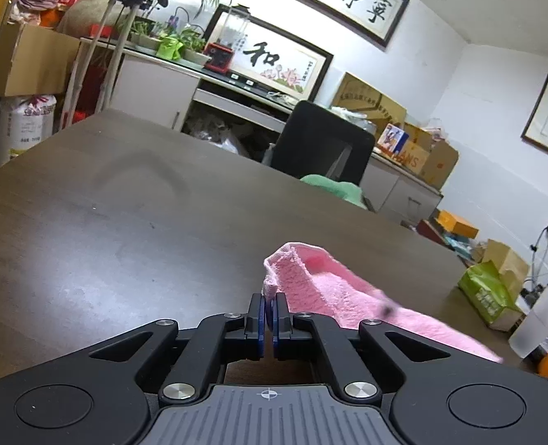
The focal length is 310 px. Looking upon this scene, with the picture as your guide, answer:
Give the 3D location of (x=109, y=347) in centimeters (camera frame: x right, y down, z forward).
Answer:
(-4.7, 3.5, 7.3)

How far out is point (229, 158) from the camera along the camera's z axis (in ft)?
1.881

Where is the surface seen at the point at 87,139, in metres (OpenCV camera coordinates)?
(-0.270, -0.122, 0.376)

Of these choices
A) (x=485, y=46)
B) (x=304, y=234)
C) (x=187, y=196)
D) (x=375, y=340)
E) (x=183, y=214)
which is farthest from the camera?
(x=485, y=46)

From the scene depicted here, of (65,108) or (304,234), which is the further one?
(65,108)

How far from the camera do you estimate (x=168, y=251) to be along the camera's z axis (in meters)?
0.267

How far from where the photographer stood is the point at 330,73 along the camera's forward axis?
6.447 feet

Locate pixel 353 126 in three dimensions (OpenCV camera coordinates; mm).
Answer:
(388, -468, 1413)

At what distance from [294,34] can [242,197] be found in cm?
183.6

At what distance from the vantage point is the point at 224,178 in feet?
1.559

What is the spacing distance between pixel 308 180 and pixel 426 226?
675 mm

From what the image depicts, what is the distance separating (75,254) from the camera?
205 mm

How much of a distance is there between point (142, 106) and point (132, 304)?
144.9 cm

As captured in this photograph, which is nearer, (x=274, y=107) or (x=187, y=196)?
(x=187, y=196)

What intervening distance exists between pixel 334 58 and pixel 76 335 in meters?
2.210

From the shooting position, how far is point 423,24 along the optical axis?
1784 millimetres

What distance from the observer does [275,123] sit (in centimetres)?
153.7

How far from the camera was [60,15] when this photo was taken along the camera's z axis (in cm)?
117.7

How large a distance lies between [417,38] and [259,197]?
222.9 cm

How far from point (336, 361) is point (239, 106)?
155.5 centimetres

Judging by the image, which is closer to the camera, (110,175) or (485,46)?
(110,175)

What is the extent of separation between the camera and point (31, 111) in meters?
1.039

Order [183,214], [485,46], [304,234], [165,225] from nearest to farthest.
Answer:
[165,225]
[183,214]
[304,234]
[485,46]
